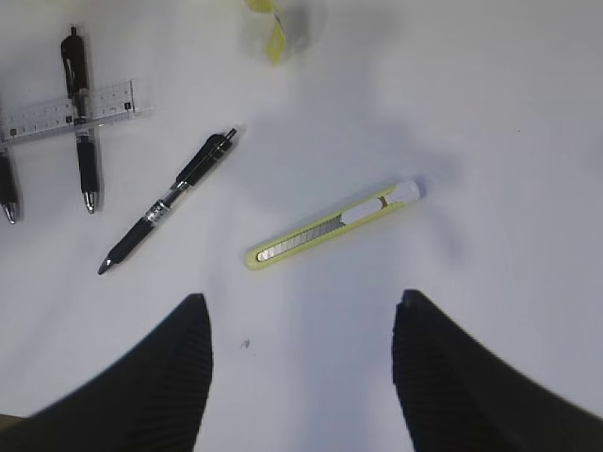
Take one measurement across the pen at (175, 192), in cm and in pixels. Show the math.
Actual size ≈ 13.3 cm
Opposite edges: (111, 267), (230, 131)
Size in pixels = √((230 − 111)² + (267 − 131)²) = 181 px
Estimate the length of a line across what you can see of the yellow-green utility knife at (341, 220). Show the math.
Actual size ≈ 12.7 cm
Opposite edges: (246, 264), (417, 187)
Size in pixels = √((417 − 246)² + (264 − 187)²) = 188 px
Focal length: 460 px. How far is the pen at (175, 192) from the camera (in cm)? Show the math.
Distance = focal length × actual size / size in pixels = 460 × 13.3 / 181 = 33.8 cm
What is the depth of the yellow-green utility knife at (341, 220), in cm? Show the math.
Distance = focal length × actual size / size in pixels = 460 × 12.7 / 188 = 31.1 cm
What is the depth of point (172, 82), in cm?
35.0
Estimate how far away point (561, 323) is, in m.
0.28
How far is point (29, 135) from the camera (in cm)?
37.0
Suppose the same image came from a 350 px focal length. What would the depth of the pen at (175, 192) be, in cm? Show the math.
Distance = focal length × actual size / size in pixels = 350 × 13.3 / 181 = 25.7 cm
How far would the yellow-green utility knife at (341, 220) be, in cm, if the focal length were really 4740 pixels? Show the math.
Distance = focal length × actual size / size in pixels = 4740 × 12.7 / 188 = 320.2 cm
